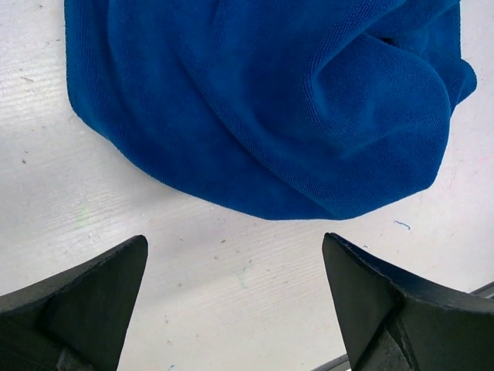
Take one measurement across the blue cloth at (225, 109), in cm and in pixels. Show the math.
Real size: about 23.9 cm
Edges: (74, 109), (452, 109)
Size in the image = 452 - 74 = 378 px
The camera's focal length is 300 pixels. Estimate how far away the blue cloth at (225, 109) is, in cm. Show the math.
Distance from the camera = focal length * real size / size in the image = 300 * 23.9 / 378 = 19.0 cm
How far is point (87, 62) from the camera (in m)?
0.17
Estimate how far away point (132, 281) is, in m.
0.13
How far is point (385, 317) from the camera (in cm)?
8.3
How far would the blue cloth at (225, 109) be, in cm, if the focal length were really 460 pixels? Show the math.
Distance from the camera = focal length * real size / size in the image = 460 * 23.9 / 378 = 29.1 cm
